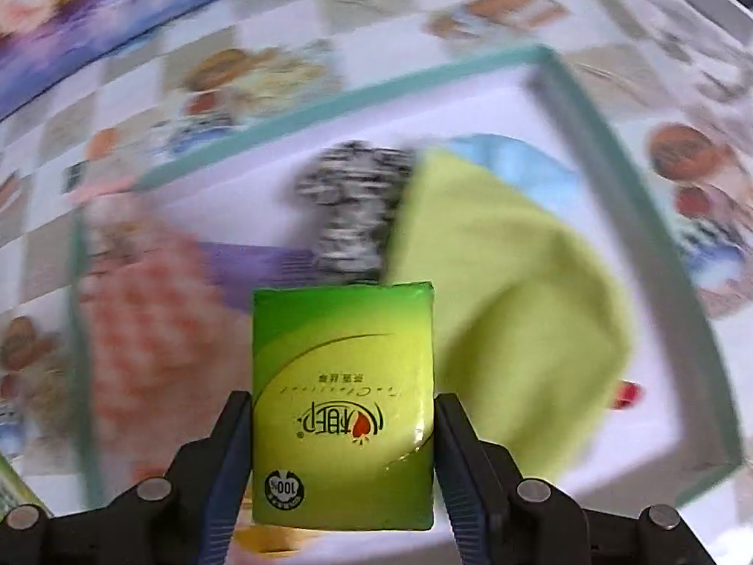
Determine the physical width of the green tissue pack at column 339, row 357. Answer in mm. Width-wise, the green tissue pack at column 339, row 357 comes in at 44 millimeters.
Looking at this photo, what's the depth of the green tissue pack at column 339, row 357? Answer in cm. Looking through the camera, the green tissue pack at column 339, row 357 is about 11.1 centimeters away.
